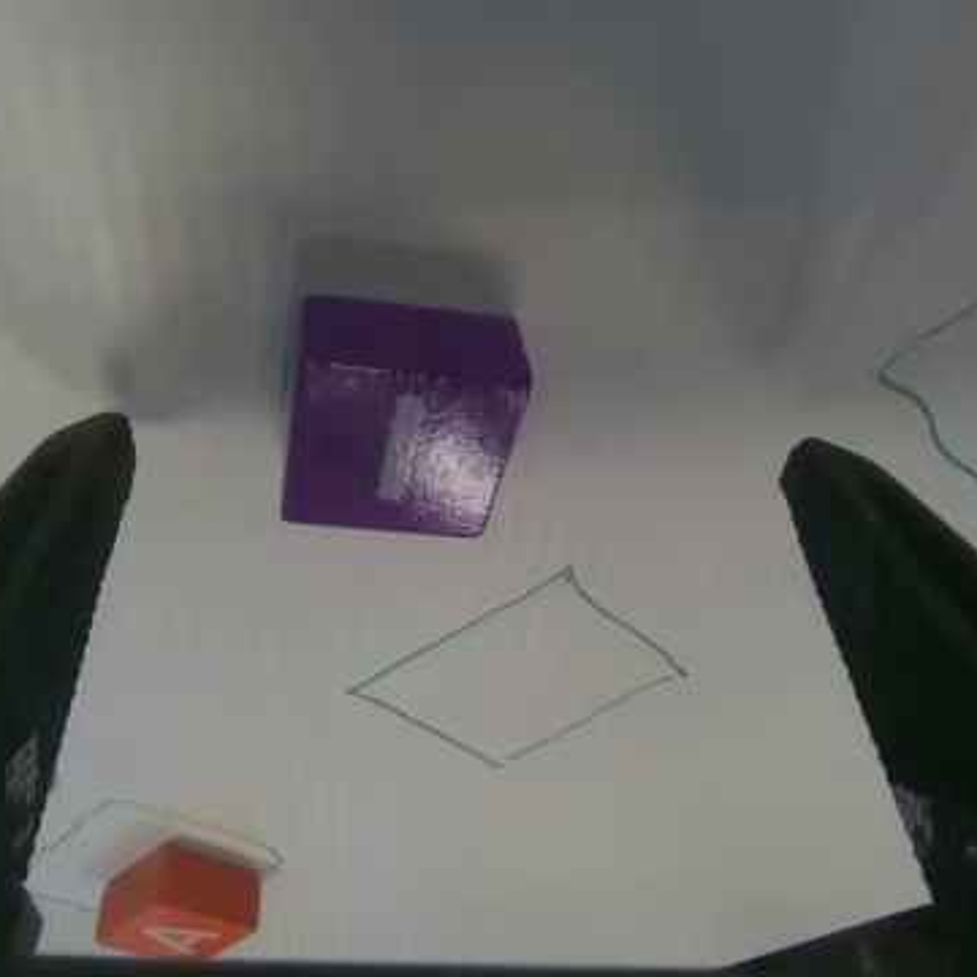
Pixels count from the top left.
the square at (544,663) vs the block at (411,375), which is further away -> The square.
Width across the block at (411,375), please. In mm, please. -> 29mm.
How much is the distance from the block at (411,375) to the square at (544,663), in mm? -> 87mm.
